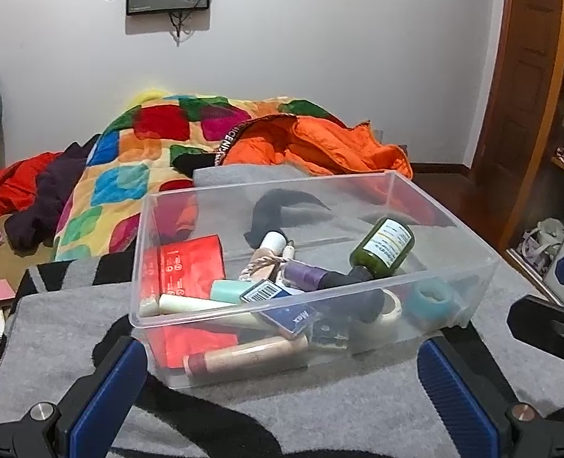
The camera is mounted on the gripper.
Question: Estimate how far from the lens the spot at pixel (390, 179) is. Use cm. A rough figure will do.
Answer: 35 centimeters

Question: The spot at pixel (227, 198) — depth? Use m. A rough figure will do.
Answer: 0.31 meters

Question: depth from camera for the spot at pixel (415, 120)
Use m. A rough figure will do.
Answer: 2.09 meters

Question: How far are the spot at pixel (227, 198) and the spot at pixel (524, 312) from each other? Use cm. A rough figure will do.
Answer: 26 centimeters

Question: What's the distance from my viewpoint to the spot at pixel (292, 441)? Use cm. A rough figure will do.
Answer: 17 centimeters

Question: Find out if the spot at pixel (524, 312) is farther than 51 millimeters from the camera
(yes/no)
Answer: yes

